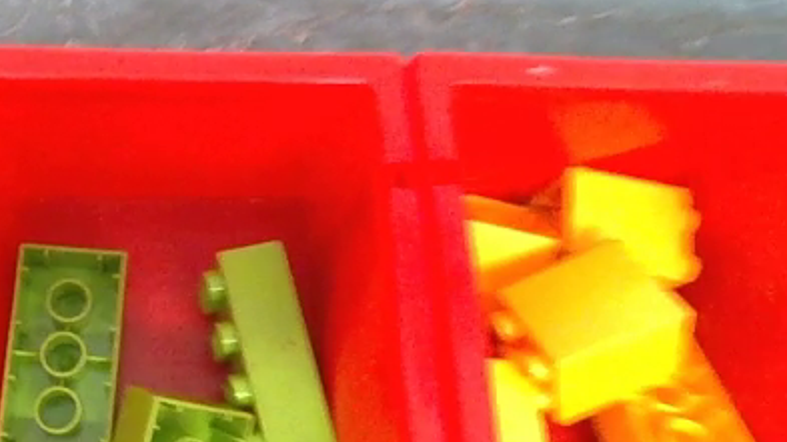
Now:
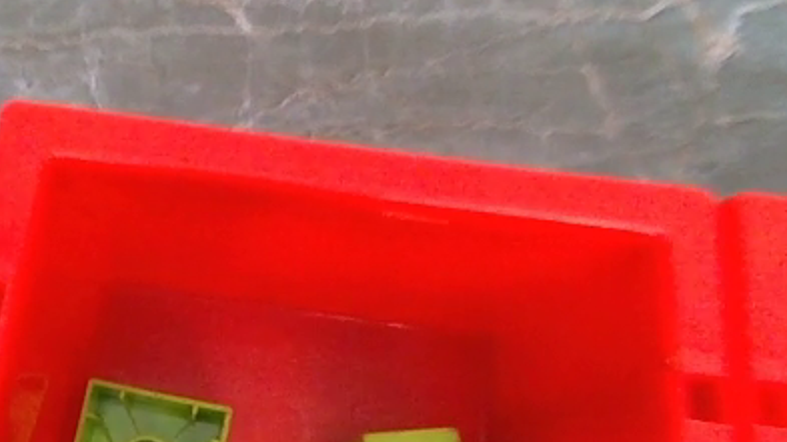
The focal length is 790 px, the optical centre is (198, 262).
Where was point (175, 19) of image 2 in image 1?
out of view
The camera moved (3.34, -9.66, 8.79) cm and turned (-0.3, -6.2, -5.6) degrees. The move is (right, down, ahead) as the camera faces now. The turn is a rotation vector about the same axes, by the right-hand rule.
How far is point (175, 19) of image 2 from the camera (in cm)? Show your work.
Same point in image 1: out of view, so can't triangulate
Depth ≈ 22.6 cm
